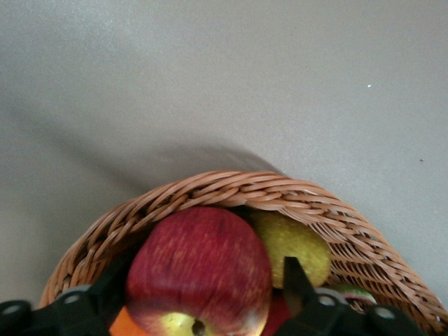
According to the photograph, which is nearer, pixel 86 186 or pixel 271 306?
pixel 271 306

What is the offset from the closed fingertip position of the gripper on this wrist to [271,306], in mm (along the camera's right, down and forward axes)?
(39, 23, 6)

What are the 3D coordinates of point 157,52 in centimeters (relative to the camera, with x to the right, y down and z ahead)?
(-4.8, -8.4, 19.1)

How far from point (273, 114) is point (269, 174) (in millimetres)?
70

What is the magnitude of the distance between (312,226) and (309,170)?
58 millimetres

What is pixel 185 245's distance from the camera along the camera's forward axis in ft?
0.39

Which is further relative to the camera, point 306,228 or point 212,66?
point 212,66

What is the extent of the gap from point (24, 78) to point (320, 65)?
0.698ft

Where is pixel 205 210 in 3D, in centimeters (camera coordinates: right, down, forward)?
(-1.1, 2.0, 14.0)

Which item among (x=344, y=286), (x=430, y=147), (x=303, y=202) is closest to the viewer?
(x=303, y=202)

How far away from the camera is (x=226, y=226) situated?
0.13 metres

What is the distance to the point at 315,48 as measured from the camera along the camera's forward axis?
0.20 m

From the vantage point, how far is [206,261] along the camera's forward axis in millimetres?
115

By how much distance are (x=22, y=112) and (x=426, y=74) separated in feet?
1.01

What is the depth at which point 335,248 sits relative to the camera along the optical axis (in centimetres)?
19.5

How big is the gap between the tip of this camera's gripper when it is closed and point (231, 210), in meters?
0.04

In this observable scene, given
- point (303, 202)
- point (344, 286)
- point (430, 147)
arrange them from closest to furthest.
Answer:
1. point (303, 202)
2. point (344, 286)
3. point (430, 147)

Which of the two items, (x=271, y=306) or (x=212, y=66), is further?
(x=212, y=66)

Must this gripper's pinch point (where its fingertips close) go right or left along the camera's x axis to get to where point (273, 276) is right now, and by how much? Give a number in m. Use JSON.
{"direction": "right", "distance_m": 0.040}

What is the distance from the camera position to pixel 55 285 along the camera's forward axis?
0.504 feet

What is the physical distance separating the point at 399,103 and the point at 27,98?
28.2 cm

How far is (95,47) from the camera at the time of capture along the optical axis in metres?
0.19

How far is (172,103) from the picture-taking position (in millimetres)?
200

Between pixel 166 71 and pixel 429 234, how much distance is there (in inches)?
10.71

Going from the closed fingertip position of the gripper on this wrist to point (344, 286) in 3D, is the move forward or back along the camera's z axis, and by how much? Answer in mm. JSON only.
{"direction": "forward", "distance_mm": 23}

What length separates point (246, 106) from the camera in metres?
0.21

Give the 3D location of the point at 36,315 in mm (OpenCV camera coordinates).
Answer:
(-73, 56, 104)
